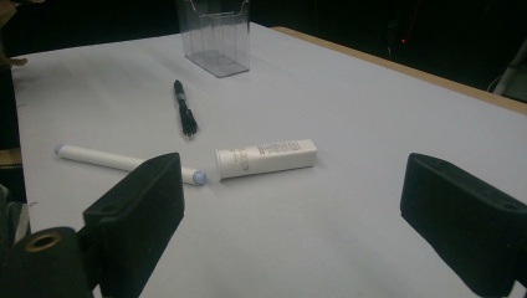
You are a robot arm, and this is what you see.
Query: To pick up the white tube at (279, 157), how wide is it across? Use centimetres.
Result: Around 2.4cm
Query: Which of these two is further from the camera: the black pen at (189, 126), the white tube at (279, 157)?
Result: The black pen
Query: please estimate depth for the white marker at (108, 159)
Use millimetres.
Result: Around 236mm
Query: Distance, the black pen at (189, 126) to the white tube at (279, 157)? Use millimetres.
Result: Around 111mm
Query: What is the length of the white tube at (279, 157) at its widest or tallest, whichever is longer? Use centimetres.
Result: Around 8.6cm
